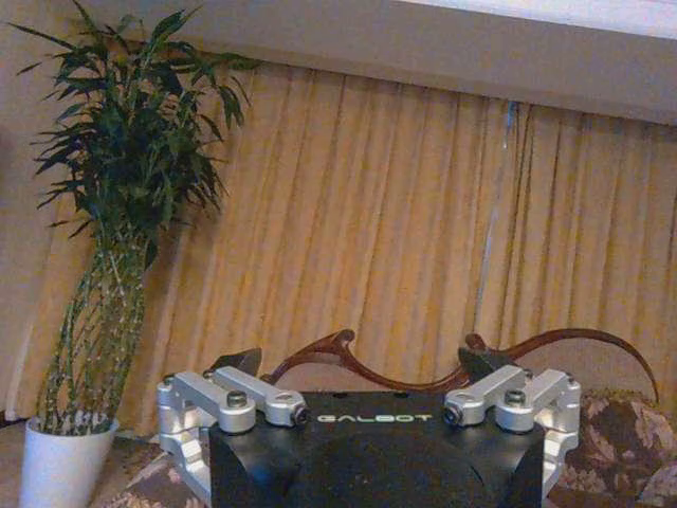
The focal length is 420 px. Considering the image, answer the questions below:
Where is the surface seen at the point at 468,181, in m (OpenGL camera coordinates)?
(0.734, 0.446, -2.385)

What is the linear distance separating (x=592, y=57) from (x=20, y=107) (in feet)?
8.985

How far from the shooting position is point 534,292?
7.664 ft

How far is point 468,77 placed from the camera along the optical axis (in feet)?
7.185

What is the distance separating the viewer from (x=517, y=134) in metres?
2.428

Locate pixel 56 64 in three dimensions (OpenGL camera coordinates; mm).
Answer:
(-1529, 1053, -2230)

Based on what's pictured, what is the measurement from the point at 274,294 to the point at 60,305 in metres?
1.211

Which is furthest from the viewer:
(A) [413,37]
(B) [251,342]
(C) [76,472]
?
(B) [251,342]

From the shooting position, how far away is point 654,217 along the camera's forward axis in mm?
2369

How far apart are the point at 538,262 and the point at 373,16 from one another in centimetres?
155.7

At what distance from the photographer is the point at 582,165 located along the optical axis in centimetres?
240.9

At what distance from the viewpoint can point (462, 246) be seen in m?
2.337

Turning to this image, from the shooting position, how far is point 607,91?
2.083m

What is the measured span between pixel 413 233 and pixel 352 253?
0.361 meters

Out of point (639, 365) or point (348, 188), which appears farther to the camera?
point (348, 188)

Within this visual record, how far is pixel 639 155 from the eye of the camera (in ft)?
7.895

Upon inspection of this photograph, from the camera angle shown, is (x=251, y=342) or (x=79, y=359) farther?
(x=251, y=342)

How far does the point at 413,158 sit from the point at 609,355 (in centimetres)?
139.0

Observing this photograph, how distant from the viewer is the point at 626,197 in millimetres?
2383

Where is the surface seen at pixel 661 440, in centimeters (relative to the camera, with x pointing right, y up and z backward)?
(113.5, -64.1, -146.0)

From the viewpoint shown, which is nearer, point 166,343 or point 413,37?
point 413,37

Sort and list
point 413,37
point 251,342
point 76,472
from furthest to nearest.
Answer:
point 251,342
point 413,37
point 76,472

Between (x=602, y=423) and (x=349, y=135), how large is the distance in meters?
1.845
